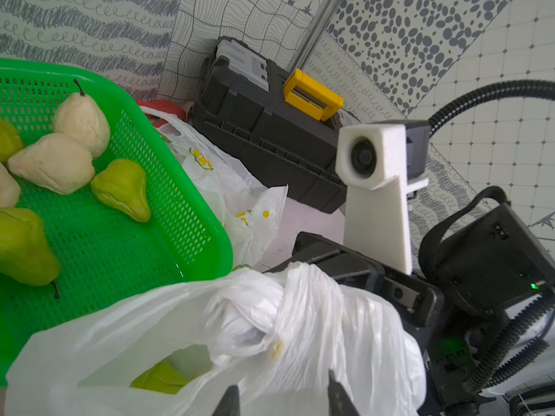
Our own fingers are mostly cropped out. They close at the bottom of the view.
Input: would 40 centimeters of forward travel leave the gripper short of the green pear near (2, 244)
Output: No
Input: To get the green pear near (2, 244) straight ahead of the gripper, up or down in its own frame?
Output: Down
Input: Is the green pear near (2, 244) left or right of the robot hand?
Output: Left
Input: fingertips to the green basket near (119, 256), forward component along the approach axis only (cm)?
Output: 27.9 centimeters
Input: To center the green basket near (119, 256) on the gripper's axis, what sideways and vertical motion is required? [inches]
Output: 9.1 inches left / 4.3 inches down
